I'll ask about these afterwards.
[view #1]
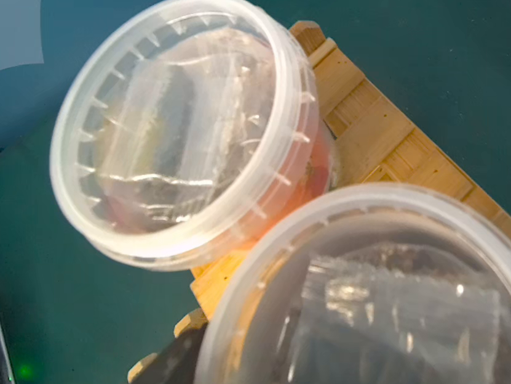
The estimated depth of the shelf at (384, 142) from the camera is 15.4 centimetres.
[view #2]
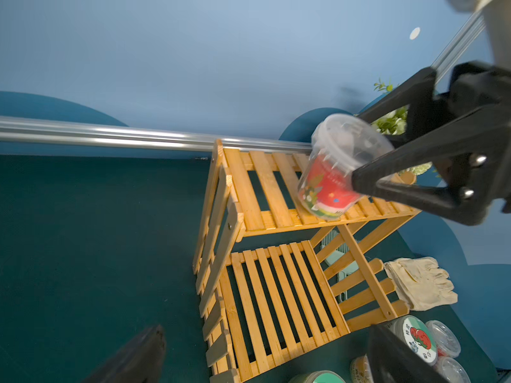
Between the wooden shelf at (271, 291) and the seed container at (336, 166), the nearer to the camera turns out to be the seed container.
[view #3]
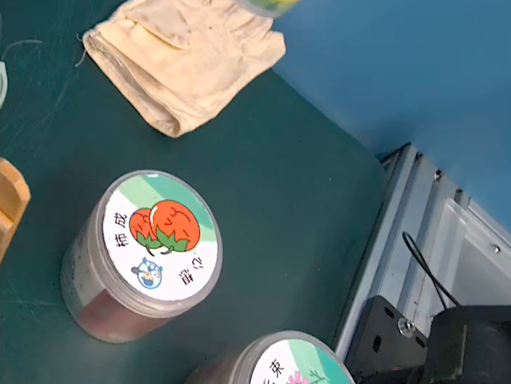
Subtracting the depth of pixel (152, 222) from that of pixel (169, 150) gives 13.3 centimetres.
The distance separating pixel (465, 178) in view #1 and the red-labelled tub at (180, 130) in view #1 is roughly 9.6 centimetres.
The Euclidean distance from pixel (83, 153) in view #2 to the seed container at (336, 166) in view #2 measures 55.1 centimetres.
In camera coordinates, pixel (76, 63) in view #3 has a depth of 39.3 centimetres.
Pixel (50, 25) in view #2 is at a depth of 35.2 centimetres.
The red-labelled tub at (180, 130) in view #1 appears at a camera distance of 11.3 centimetres.
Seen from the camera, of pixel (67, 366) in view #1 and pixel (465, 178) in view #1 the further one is pixel (67, 366) in view #1.
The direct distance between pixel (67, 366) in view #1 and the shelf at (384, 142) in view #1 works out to 49.3 centimetres.
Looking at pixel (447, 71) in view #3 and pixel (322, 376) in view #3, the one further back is pixel (447, 71) in view #3.
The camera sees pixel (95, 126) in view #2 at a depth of 45.0 centimetres.
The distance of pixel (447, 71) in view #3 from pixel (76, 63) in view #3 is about 38.1 centimetres.
